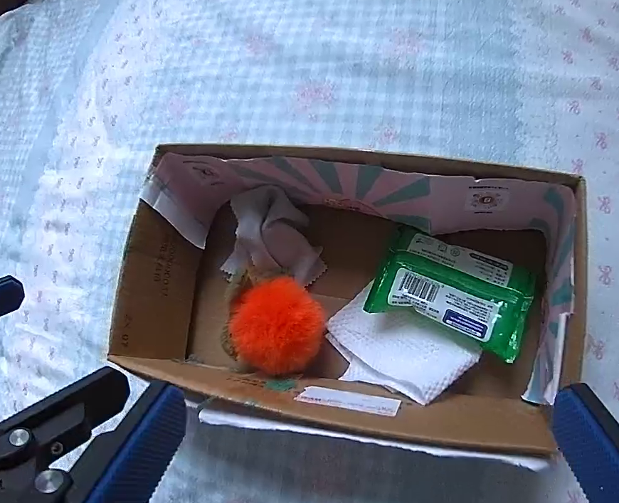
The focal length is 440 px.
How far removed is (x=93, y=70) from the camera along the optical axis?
57.3 cm

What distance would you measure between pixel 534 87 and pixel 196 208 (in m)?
0.328

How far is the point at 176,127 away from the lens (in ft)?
1.540

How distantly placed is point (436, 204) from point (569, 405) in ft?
0.691

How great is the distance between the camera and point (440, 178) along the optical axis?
0.264 meters

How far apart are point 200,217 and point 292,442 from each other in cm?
21.1

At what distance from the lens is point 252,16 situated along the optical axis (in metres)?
0.483

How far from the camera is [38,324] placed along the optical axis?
47.6 cm

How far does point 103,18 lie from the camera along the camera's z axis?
61.3 cm

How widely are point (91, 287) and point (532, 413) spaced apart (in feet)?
1.489

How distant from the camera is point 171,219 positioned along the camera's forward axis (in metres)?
0.349

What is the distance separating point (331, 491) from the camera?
0.318m

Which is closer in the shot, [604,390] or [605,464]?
[605,464]

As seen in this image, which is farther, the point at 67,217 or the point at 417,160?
the point at 67,217

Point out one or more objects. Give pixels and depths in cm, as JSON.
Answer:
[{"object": "white tissue", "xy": [401, 353], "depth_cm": 31.6}, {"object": "bedspread", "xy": [366, 12], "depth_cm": 43.1}, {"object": "cardboard box", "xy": [366, 414], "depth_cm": 24.9}]

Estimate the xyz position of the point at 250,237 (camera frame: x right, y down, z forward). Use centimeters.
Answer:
(-4.7, -1.1, 34.6)

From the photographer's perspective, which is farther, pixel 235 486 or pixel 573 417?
pixel 235 486

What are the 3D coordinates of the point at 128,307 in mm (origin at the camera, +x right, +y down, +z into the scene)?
(-142, 42, 318)
